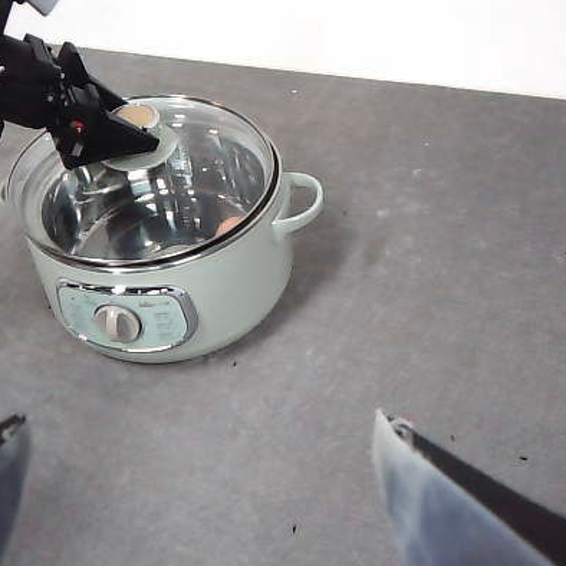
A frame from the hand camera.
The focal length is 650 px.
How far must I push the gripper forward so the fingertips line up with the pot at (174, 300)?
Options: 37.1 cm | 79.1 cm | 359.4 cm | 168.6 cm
37.1 cm

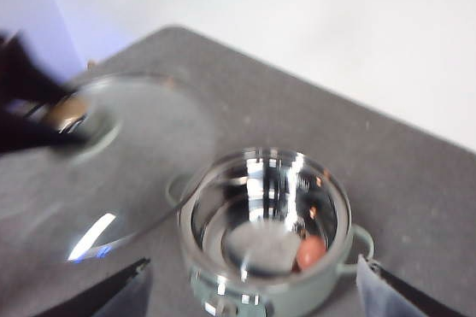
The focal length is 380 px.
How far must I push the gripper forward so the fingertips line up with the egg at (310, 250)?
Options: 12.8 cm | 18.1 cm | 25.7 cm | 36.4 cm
36.4 cm

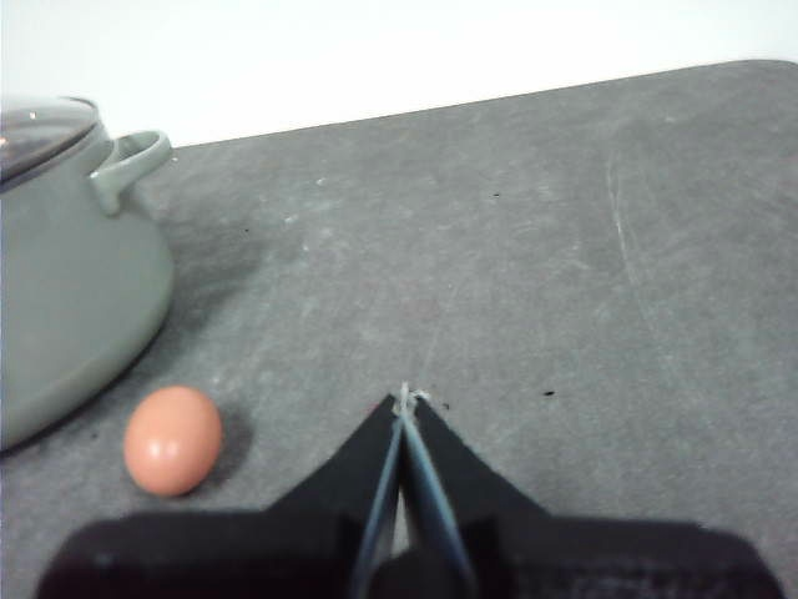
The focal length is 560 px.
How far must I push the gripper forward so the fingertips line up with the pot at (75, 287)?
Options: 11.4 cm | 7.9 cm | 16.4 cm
16.4 cm

